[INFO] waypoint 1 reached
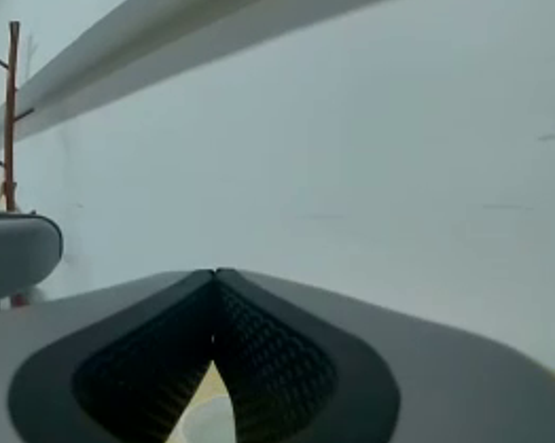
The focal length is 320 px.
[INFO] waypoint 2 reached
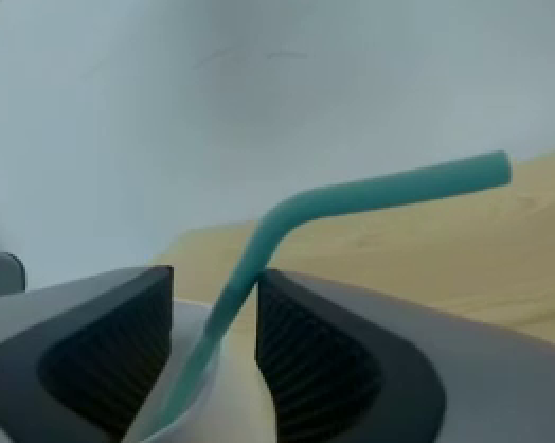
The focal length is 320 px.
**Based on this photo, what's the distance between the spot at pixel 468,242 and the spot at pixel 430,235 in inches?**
About 1.4 inches

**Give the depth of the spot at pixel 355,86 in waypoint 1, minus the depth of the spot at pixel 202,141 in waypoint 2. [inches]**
2.6 inches

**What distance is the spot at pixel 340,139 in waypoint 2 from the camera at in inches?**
About 14.9 inches

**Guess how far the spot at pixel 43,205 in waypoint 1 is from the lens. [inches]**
About 48.5 inches

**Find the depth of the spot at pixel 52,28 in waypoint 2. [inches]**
About 15.8 inches

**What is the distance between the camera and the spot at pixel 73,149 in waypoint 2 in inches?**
About 20.6 inches

